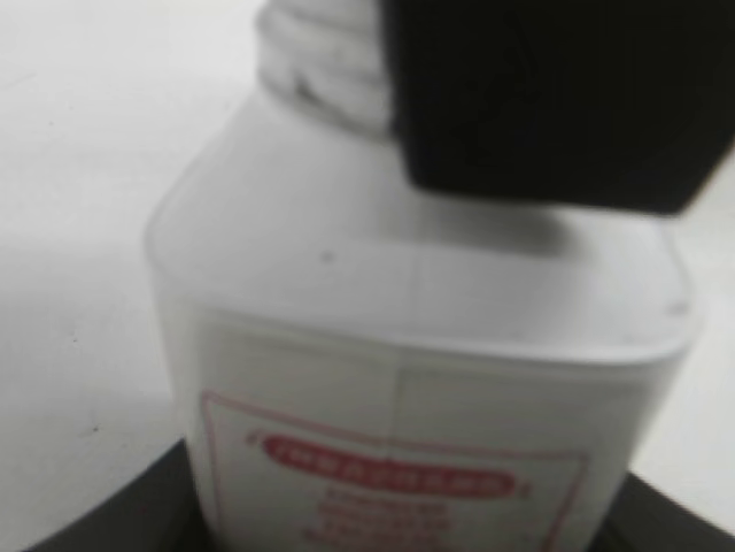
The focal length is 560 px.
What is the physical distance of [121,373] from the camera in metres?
0.141

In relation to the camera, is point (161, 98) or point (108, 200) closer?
point (108, 200)

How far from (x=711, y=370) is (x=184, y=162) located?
0.185 m

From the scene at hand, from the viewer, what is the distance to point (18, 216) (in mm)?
176

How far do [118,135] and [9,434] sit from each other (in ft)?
0.416

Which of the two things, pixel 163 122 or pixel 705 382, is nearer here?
pixel 705 382

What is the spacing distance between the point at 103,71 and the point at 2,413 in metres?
0.173

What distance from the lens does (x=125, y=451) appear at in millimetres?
127

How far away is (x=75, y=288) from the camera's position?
159mm

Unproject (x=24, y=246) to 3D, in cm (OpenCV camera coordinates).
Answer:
(-10.2, -0.4, 16.7)

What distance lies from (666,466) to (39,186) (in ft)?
0.659

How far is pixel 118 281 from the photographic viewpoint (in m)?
0.163

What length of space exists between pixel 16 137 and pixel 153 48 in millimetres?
92

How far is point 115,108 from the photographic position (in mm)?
231

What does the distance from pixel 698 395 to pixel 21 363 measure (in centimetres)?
17.4

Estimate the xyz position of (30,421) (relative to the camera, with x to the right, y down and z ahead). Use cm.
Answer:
(-7.7, 3.6, 12.8)

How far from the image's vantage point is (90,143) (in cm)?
21.1

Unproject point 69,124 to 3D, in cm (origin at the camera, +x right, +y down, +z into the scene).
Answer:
(-11.5, -5.2, 21.7)

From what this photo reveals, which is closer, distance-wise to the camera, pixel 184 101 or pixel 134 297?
pixel 134 297

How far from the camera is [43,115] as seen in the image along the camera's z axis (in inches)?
8.62

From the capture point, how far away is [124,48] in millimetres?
269
